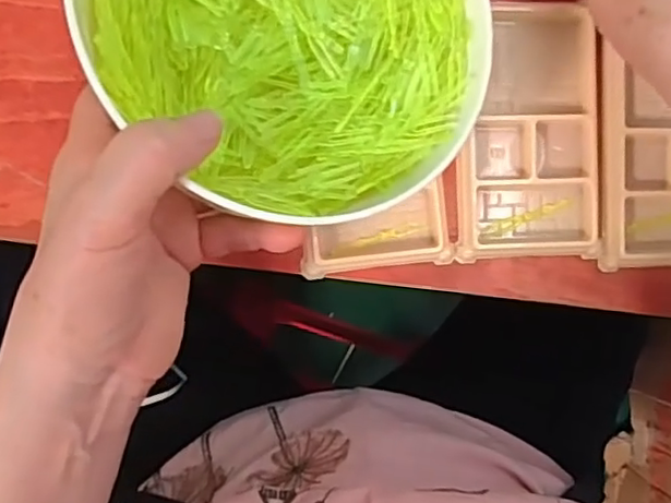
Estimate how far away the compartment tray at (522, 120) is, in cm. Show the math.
Opposite edges: (527, 4), (527, 255)
Real span ≈ 13.7 cm
Span in the image = 255 − 4 = 251 px
Focal length ≈ 680 px
Depth = focal length × real span ÷ span in the image = 680 × 13.7 ÷ 251 = 37.1 cm
